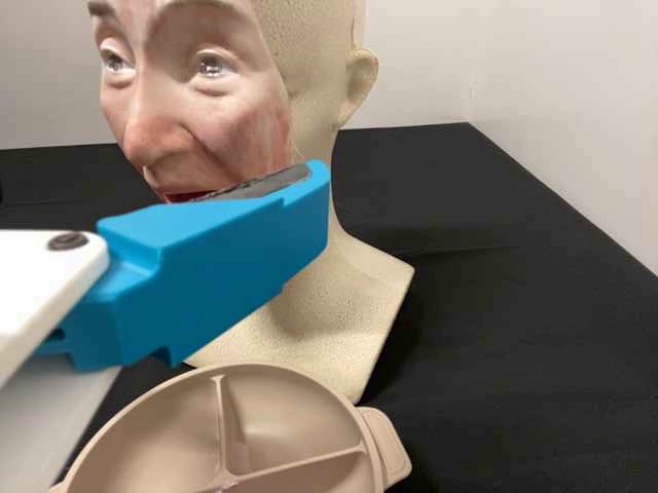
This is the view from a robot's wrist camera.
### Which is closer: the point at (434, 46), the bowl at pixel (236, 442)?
bowl at pixel (236, 442)

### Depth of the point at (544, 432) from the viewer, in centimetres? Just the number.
31

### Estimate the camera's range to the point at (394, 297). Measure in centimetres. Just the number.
36

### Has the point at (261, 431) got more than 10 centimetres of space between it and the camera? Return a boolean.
True

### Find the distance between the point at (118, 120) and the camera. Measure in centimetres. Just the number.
24

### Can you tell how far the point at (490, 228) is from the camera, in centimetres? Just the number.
56

